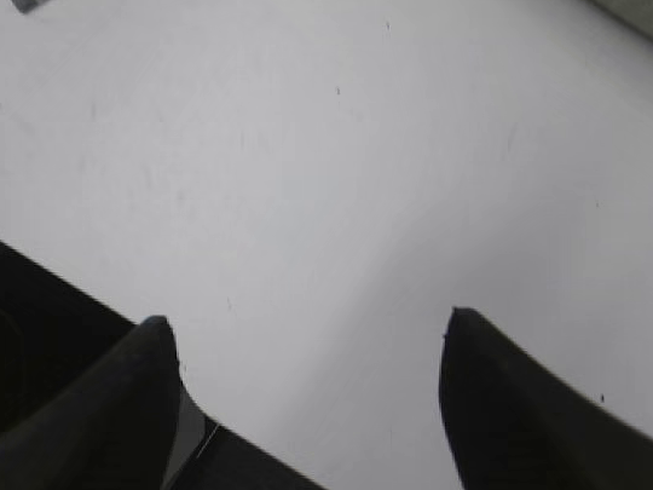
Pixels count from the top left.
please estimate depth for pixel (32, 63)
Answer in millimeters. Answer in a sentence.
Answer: The depth of pixel (32, 63) is 327 millimeters.
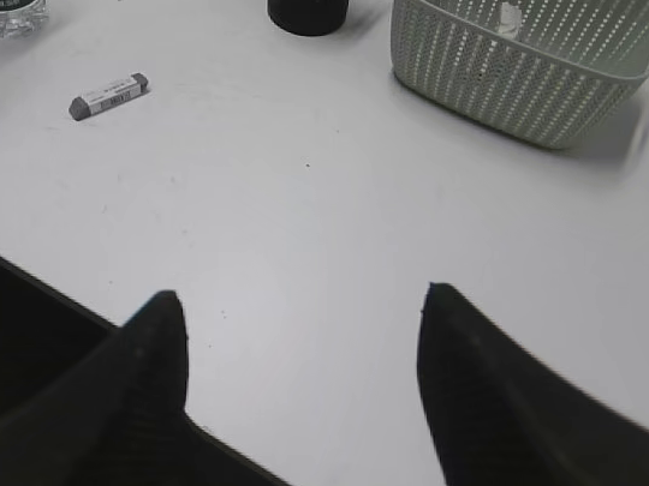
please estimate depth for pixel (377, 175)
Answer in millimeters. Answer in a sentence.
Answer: The depth of pixel (377, 175) is 445 millimeters.
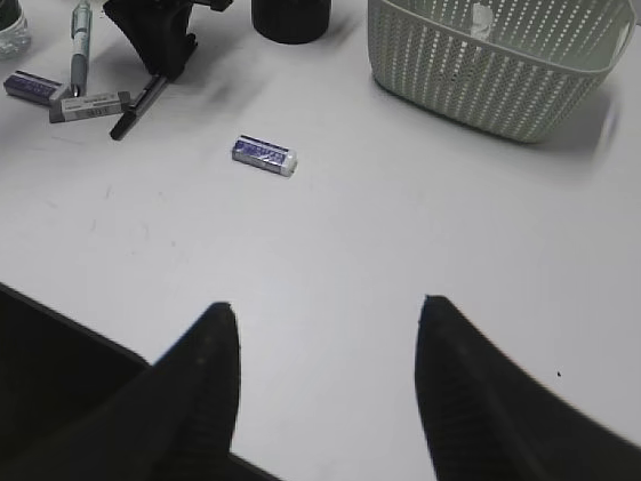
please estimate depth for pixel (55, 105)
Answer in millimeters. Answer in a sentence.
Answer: The depth of pixel (55, 105) is 451 millimeters.
